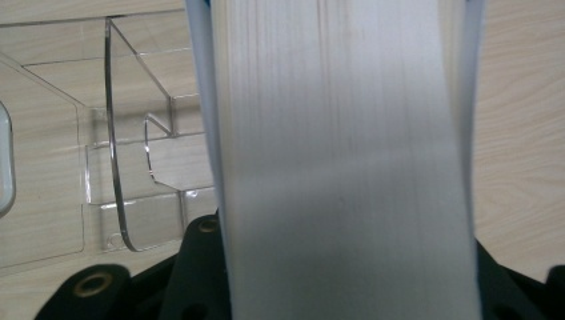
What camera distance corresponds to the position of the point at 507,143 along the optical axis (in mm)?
321

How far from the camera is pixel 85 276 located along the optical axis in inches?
2.61

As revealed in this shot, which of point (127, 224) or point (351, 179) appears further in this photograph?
point (127, 224)

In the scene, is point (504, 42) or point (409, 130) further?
point (504, 42)

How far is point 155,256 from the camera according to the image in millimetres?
270

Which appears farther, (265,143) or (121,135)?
(121,135)

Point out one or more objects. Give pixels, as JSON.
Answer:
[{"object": "clear rack", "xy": [133, 200]}]

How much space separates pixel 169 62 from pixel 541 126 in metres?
0.423

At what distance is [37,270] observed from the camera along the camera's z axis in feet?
0.854

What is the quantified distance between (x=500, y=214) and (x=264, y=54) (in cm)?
34.9

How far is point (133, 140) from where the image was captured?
190 millimetres

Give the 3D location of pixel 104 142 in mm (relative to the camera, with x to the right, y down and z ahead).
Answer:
(-177, -18, 286)

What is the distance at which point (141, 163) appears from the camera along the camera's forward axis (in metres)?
0.197

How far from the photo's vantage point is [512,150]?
12.59 inches

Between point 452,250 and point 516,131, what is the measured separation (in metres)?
0.355

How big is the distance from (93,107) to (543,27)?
524mm

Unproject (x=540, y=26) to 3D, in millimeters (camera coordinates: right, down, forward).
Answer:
(315, -164, 352)

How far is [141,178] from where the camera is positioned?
193mm
